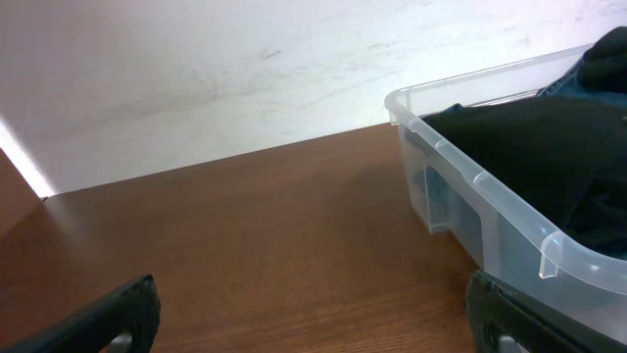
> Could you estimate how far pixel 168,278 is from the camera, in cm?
about 36.7 centimetres
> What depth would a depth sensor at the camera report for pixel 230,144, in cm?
about 63.4 centimetres
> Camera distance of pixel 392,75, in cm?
about 58.6 centimetres
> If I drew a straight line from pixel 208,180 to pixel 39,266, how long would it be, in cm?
about 26.3 centimetres
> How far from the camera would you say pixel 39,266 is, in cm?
about 44.6 centimetres
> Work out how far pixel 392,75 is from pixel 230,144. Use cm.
about 33.7 centimetres
